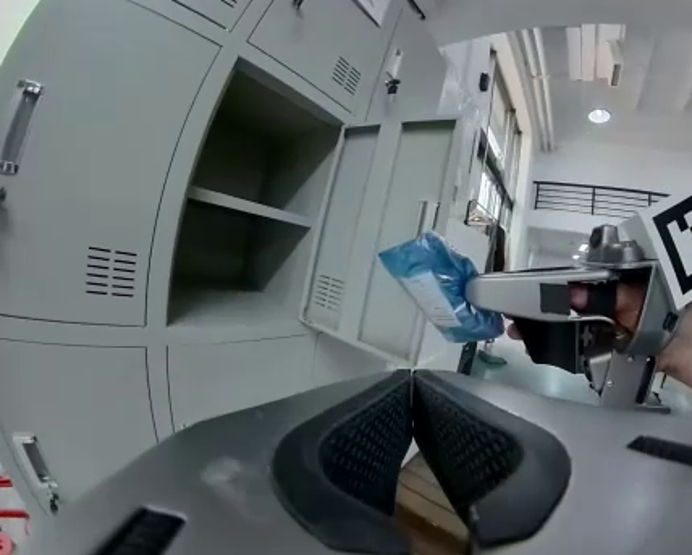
| line length pixel x=595, y=109 to pixel x=340, y=131 (meters) | 6.75 |
| pixel x=579, y=136-pixel x=340, y=131 closer to camera | pixel x=340, y=131 |
| pixel x=523, y=157 camera distance (meters) | 4.60 |
| pixel x=595, y=109 depth estimate (meters) | 2.81 |
